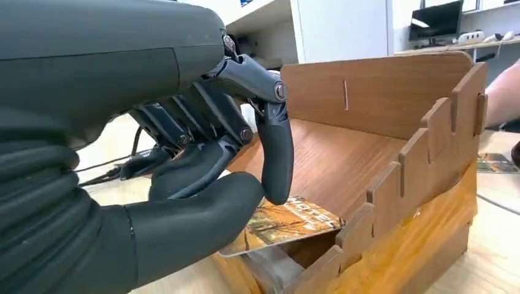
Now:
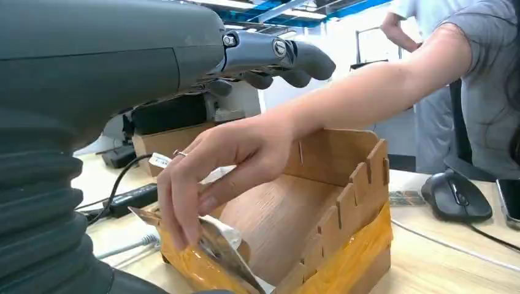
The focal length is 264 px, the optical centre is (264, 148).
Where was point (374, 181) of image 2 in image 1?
[459, 129]
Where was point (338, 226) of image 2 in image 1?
[399, 193]
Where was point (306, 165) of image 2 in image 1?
[354, 110]
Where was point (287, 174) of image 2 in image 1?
[327, 125]
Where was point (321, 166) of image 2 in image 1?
[375, 112]
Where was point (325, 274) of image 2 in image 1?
[374, 261]
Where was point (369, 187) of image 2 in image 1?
[451, 137]
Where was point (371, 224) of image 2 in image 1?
[449, 192]
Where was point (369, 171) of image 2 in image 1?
[453, 113]
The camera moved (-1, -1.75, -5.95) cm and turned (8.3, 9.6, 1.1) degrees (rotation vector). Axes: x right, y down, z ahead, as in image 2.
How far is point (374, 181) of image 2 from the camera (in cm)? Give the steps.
Match in image 1: (459, 129)
Lens distortion: small
Corrected for the turn = (459, 129) rotated by (-8.3, -9.6, -1.1) degrees = (398, 164)
Parallax in x = 398 - 374 = 24 px
Pixels from centre = 398 - 264 = 134 px
Depth = (focal length * move right - pixels from centre * move ahead) / parallax = (264 * (-1) - 134 * (-5.95)) / 24 = (-264 - (-797.3)) / 24 = 533.3 / 24 = 22.2 cm
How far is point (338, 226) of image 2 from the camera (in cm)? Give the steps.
Match in image 1: (399, 193)
Lens distortion: small
Corrected for the turn = (399, 193) rotated by (-8.3, -9.6, -1.1) degrees = (352, 227)
Parallax in x = 352 - 338 = 14 px
Pixels from centre = 352 - 264 = 88 px
Depth = (focal length * move right - pixels from centre * move ahead) / parallax = (264 * (-1) - 88 * (-5.95)) / 14 = (-264 - (-523.6)) / 14 = 259.6 / 14 = 18.5 cm
